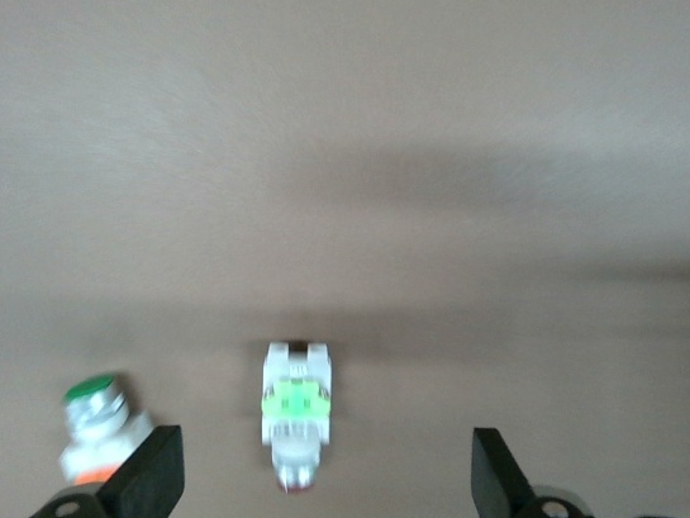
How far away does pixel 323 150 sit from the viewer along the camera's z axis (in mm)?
263

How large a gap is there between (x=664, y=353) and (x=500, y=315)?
0.369 ft

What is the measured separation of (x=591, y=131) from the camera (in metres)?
0.269

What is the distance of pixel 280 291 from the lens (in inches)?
10.92

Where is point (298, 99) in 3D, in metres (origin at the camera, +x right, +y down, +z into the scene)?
(-0.024, -0.083, 0.257)

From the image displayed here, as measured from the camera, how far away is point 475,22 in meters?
0.254

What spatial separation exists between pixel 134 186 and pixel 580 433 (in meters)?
0.306

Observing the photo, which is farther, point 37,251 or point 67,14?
point 37,251

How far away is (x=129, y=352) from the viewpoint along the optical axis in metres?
0.279

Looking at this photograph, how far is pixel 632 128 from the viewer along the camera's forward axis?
271 mm

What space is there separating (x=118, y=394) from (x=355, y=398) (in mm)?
134

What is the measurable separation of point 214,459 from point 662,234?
30.0 centimetres

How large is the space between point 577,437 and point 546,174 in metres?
0.171

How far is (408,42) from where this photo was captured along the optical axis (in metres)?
0.255

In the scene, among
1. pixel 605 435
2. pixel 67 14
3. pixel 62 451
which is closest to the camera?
pixel 67 14

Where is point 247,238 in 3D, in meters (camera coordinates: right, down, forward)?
(-0.053, -0.011, 0.270)

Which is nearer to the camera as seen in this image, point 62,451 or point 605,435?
point 62,451

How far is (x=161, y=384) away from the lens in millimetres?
284

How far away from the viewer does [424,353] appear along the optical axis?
0.953 ft

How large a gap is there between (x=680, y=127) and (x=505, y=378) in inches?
6.91

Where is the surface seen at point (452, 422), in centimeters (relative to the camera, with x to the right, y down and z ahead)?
(6.7, 10.2, 30.1)

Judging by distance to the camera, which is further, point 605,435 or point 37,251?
point 605,435

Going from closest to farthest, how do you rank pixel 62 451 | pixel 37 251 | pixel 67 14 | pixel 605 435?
pixel 67 14
pixel 37 251
pixel 62 451
pixel 605 435
